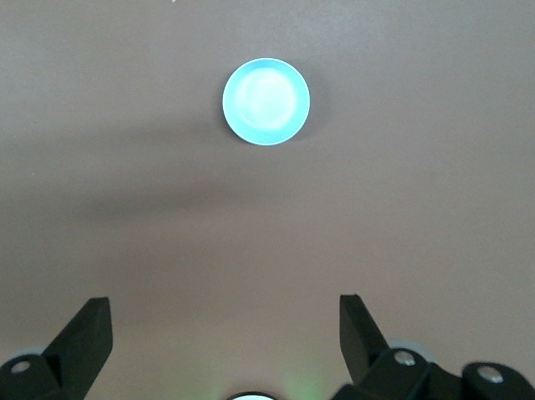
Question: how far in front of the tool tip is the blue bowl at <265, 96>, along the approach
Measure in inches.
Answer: 16.2 inches

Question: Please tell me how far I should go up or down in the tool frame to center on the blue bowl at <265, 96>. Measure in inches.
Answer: Up by 4.2 inches

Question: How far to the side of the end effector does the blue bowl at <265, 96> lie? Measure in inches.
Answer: Right by 1.4 inches

